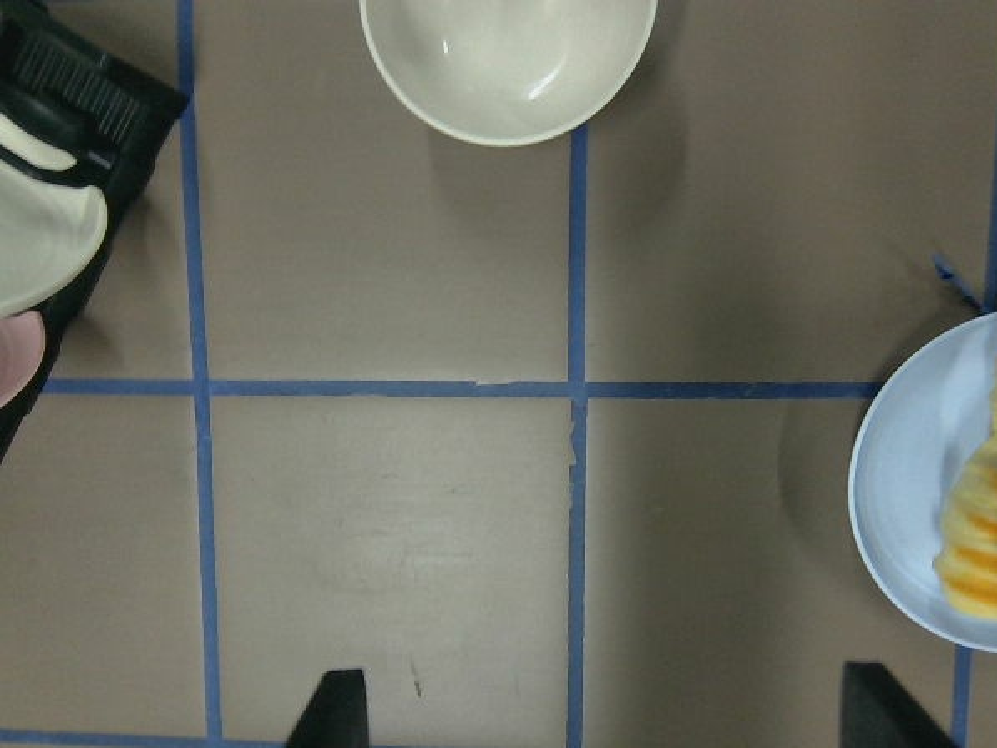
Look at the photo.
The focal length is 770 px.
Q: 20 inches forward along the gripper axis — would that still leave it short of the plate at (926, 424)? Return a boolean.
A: False
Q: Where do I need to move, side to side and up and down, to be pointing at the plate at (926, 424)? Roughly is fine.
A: 9 inches to the right / 0 inches up.
